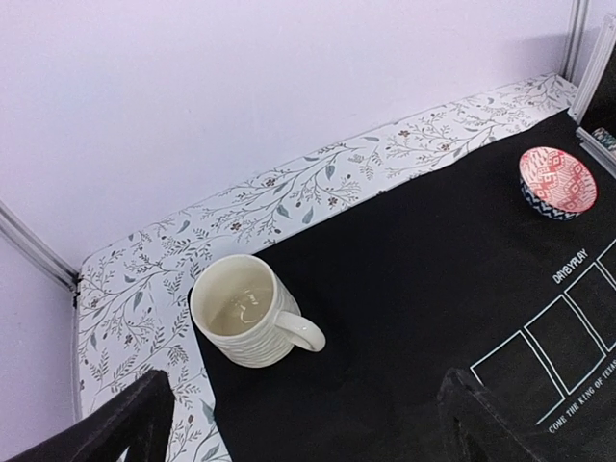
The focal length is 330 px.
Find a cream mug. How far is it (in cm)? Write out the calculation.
Location: (244, 310)
Edge pixels: (209, 266), (282, 357)
Size in pixels = sqrt((282 - 209)**2 + (357 - 266)**2) = 117 px
Real size ~ 12.0 cm
Depth = focal length * real size / size in pixels = 330 * 12.0 / 117 = 33.8 cm
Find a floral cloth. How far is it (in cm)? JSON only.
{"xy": [133, 329], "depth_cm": 39.0}
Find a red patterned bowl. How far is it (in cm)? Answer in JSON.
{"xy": [559, 187], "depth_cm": 37.3}
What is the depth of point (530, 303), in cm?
30.5
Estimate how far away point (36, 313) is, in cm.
38.2
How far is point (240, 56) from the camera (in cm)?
37.6
